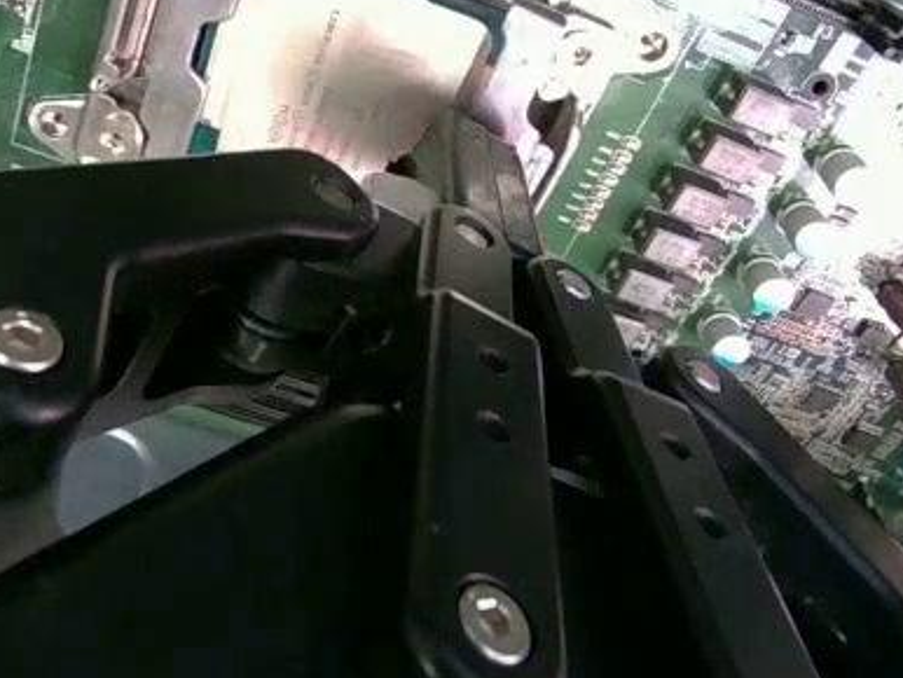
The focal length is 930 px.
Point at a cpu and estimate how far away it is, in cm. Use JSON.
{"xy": [340, 61], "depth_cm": 15.8}
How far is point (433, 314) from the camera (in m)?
0.098
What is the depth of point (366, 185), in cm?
13.6
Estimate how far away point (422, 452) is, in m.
0.078
